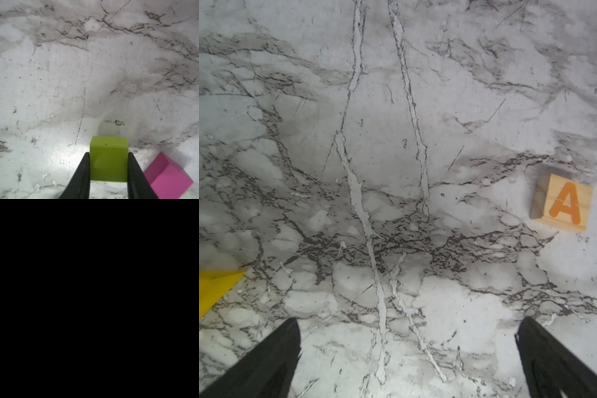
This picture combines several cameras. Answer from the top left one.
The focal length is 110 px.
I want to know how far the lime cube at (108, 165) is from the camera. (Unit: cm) 8.7 centimeters
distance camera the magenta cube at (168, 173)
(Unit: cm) 9.3 centimeters
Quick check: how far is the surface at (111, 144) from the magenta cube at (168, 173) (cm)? 5.7 centimeters
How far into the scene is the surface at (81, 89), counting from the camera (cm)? 10.4 centimeters
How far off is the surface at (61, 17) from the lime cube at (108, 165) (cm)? 12.0 centimeters
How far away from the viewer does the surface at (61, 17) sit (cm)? 9.7 centimeters
